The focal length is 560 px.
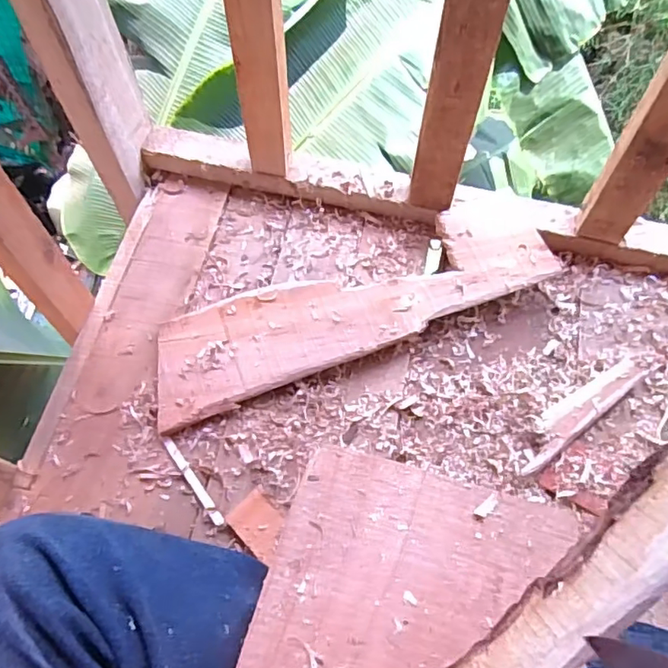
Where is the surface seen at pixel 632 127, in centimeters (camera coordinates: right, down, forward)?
(28.8, -19.9, 53.6)

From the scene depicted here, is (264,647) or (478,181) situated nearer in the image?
(264,647)

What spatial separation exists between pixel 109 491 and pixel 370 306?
1.086 feet

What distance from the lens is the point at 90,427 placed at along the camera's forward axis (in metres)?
0.594

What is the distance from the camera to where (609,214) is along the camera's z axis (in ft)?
1.997

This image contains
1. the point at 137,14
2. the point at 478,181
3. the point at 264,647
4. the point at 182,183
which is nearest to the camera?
the point at 264,647

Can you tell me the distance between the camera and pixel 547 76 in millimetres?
1508

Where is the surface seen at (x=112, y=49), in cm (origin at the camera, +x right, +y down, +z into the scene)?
(-24.1, -31.1, 60.7)

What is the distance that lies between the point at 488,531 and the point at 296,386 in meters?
0.278

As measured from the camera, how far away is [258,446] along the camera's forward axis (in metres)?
0.583

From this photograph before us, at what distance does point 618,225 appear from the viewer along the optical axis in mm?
629

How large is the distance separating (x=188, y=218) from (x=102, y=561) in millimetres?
470

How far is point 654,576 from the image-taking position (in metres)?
0.174

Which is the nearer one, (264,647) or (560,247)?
(264,647)

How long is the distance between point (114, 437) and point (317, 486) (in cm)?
29.2

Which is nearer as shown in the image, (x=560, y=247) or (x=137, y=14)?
(x=560, y=247)

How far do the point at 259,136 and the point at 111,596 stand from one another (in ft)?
1.608

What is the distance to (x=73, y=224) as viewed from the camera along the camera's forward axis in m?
1.635

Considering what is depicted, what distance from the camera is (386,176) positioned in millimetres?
695

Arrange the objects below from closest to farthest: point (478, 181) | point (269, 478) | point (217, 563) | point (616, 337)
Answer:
point (217, 563)
point (269, 478)
point (616, 337)
point (478, 181)

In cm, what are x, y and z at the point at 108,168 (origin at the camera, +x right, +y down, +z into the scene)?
(-27.3, -20.0, 67.6)

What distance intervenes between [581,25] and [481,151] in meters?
0.771

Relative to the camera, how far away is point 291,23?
1.329 meters
